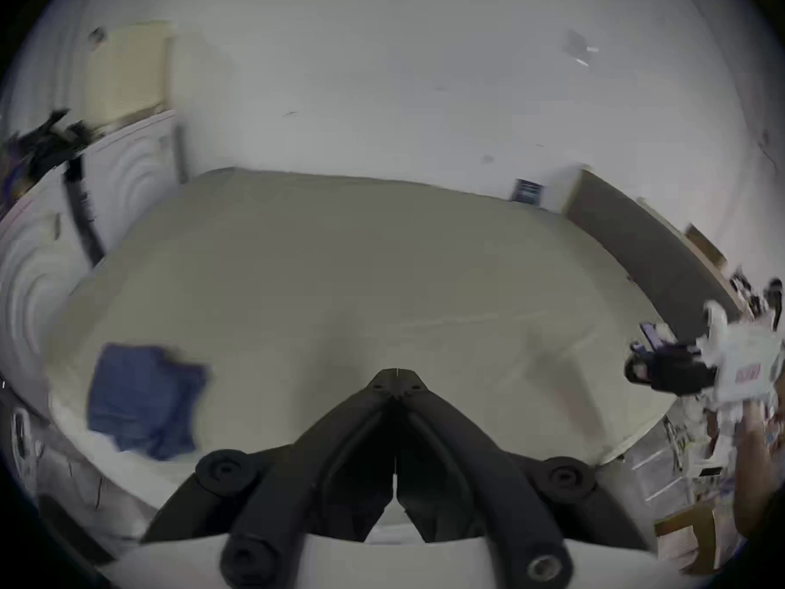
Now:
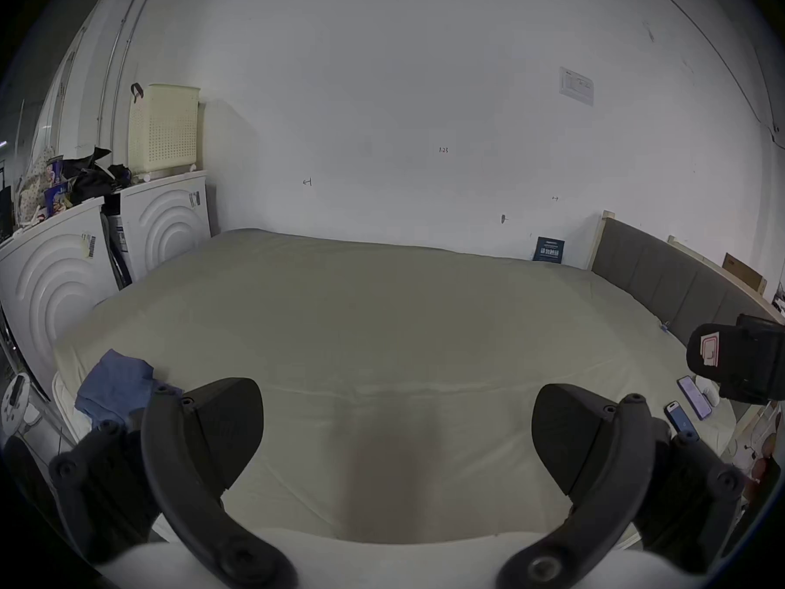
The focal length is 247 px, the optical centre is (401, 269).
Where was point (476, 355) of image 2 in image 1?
[479, 289]
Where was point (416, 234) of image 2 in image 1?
[401, 169]
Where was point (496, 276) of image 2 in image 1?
[482, 214]
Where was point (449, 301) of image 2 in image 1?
[446, 237]
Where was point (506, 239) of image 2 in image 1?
[488, 179]
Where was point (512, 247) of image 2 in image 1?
[494, 187]
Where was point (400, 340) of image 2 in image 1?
[411, 276]
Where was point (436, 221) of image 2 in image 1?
[423, 156]
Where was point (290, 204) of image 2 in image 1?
[268, 138]
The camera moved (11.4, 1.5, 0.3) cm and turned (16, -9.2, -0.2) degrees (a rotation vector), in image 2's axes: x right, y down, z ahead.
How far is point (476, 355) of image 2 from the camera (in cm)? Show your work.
In image 1: (479, 289)
Lens distortion: small
With the camera's turn undone = (479, 289) rotated by (-16, 9.2, 0.2) degrees = (533, 367)
Parallax in x = 533 - 476 = 57 px
Pixels from centre = 533 - 401 = 132 px
Depth = (focal length * move right - pixels from centre * move ahead) / parallax = (247 * 11.4 - 132 * 0.3) / 57 = (2815.8 - 39.6) / 57 = 2776.2 / 57 = 48.7 cm
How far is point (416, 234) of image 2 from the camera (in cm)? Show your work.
In image 1: (401, 169)
Lens distortion: small
With the camera's turn undone = (401, 169) rotated by (-16, 9.2, 0.2) degrees = (440, 242)
Parallax in x = 440 - 416 = 24 px
Pixels from centre = 440 - 401 = 39 px
Depth = (focal length * move right - pixels from centre * move ahead) / parallax = (247 * 11.4 - 39 * 0.3) / 24 = (2815.8 - 11.7) / 24 = 2804.1 / 24 = 116.8 cm
